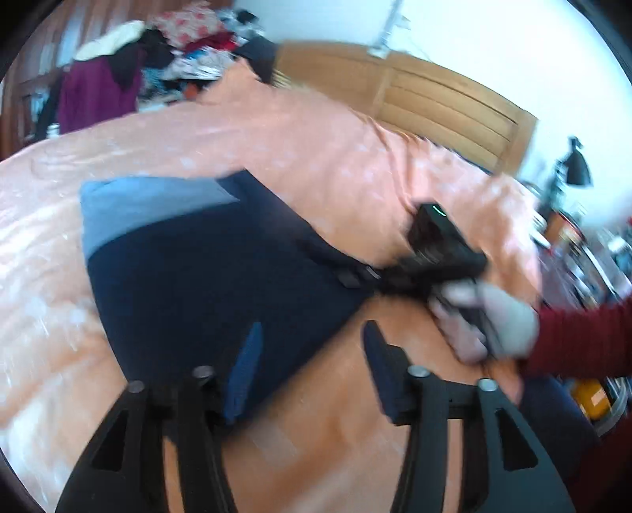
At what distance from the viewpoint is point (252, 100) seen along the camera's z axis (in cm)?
84.1

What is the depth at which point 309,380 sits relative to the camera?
172 mm

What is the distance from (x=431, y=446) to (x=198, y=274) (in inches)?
7.89

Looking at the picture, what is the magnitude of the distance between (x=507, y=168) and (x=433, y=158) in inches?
18.46

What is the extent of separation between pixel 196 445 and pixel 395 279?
22.4cm

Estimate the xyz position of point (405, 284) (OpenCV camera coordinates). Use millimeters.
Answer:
(95, 21, 236)

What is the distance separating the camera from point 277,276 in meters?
0.217

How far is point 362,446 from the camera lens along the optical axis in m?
0.137

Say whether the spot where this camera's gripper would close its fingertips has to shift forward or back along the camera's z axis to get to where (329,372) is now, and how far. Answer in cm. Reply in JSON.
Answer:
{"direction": "forward", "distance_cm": 4.8}

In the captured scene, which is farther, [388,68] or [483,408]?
[388,68]

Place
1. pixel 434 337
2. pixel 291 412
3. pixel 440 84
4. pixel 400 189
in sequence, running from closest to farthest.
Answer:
pixel 291 412, pixel 434 337, pixel 400 189, pixel 440 84

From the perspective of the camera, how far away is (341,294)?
227 millimetres

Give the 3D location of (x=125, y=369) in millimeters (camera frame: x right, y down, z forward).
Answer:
(-136, 77, 126)

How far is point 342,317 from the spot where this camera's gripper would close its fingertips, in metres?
0.088

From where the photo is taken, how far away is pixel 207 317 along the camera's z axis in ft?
0.562

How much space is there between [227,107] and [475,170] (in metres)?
0.943

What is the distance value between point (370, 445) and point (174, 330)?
0.546 feet

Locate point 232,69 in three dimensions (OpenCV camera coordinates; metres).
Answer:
(-0.427, -1.049, 0.954)

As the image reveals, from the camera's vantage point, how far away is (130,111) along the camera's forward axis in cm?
85.2

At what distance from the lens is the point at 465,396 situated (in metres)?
0.063

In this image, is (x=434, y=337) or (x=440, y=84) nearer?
(x=434, y=337)

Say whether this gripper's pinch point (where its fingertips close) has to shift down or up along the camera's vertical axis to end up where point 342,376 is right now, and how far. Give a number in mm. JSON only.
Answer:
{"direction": "down", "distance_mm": 54}

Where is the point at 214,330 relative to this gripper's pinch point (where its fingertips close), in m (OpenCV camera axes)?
(-0.072, 0.014, 0.036)

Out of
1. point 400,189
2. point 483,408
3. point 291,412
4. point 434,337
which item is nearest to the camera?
point 483,408

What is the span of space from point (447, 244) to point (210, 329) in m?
0.222

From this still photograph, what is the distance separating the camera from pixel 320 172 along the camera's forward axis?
0.473 metres

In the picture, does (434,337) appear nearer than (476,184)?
Yes
